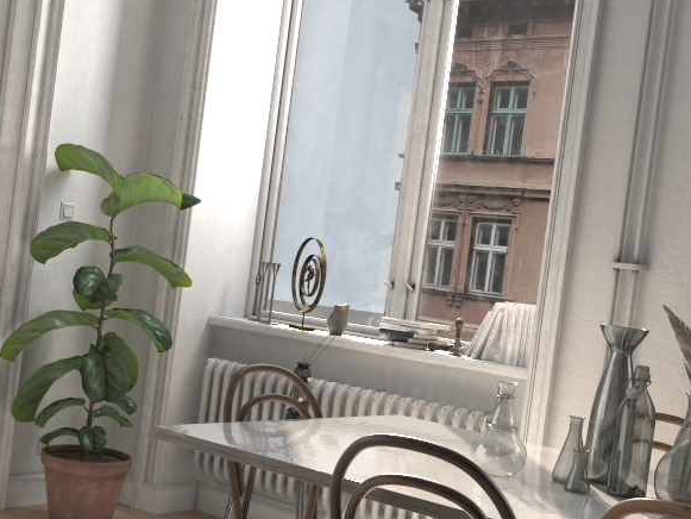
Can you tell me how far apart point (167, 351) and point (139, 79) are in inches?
51.8

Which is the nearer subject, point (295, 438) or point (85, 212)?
point (295, 438)

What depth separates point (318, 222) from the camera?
5.09m

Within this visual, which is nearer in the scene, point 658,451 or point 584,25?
point 658,451

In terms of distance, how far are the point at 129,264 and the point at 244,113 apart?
3.03ft

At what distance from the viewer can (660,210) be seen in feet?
11.8

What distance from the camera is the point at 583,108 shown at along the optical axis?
375 cm

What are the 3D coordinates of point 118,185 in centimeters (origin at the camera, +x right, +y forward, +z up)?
(-96, 442, 31)

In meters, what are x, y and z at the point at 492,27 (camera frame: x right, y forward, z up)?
(0.63, 4.62, 0.99)

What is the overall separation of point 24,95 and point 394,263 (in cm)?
179

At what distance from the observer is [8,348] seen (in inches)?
170

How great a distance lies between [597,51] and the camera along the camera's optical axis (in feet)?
12.4

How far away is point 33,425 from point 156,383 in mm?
590

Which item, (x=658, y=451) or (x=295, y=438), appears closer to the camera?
(x=295, y=438)

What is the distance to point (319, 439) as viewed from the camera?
8.80 ft

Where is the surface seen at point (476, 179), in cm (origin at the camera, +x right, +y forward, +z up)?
(56, 460, 34)

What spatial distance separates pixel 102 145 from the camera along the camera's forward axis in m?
4.89

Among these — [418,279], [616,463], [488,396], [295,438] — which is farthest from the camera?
[418,279]

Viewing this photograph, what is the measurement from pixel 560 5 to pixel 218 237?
1866 mm

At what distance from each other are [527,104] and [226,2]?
1.50m

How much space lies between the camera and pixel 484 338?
4245 millimetres

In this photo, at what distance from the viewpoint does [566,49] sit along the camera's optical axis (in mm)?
4414

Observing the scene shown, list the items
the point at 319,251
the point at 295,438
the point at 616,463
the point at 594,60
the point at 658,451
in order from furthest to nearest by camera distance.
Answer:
the point at 319,251
the point at 594,60
the point at 658,451
the point at 295,438
the point at 616,463
